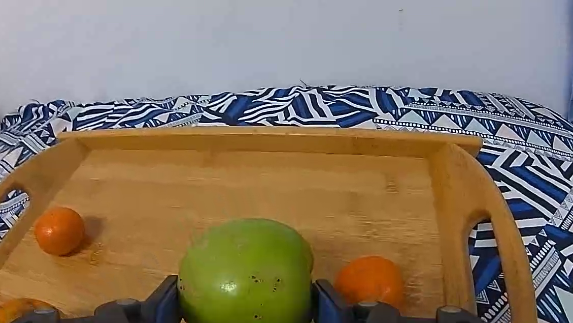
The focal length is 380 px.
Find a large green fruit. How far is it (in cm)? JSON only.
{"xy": [245, 277], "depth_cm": 11.6}
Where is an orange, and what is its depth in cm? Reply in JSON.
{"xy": [59, 229], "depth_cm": 22.9}
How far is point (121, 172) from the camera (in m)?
0.30
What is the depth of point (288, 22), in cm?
40.5
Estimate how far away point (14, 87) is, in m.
0.52
